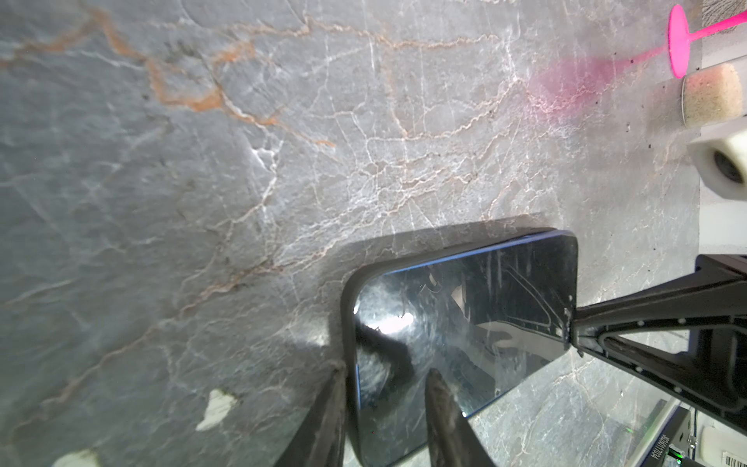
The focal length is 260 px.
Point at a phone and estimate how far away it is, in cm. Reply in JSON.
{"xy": [465, 310], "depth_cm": 11.2}
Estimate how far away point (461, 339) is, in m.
0.11
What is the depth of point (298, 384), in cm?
9.0
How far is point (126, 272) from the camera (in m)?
0.07
